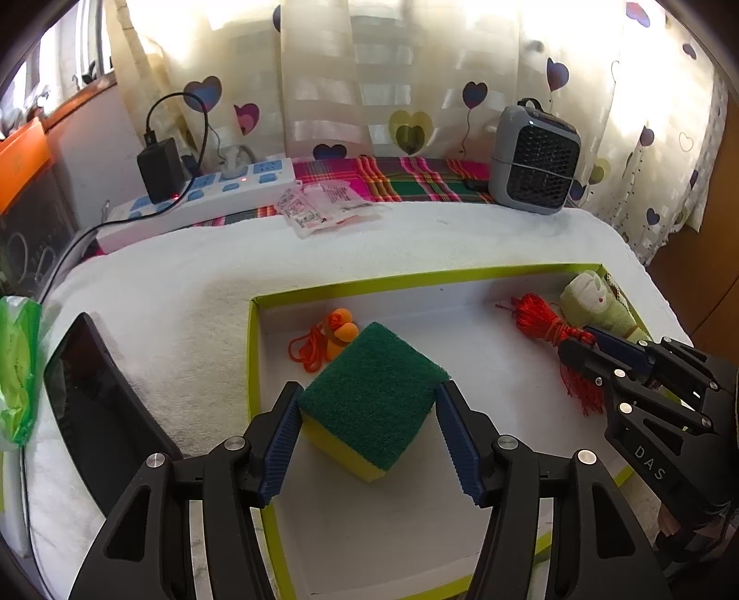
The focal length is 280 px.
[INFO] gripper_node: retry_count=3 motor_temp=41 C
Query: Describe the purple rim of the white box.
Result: The rim of the white box is lime green, not purple.
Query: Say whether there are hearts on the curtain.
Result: Yes, the curtain has hearts printed on it.
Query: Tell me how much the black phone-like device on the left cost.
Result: I can't tell what the device cost from a photo.
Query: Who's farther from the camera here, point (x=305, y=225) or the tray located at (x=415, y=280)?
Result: point (x=305, y=225)
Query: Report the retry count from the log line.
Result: The retry count is 3.
